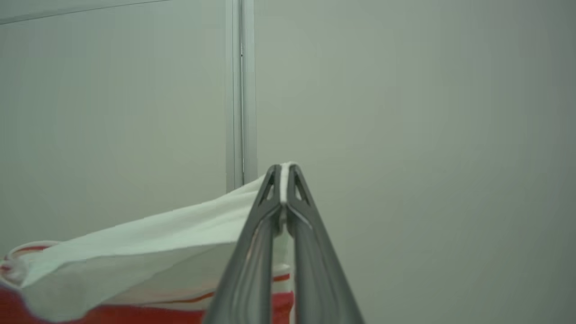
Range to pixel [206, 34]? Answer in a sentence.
That's 568 mm.
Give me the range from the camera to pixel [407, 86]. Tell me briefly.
Roughly 522 mm from the viewpoint.
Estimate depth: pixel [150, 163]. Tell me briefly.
Roughly 534 mm.
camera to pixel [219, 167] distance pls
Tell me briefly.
Estimated at 533 mm.
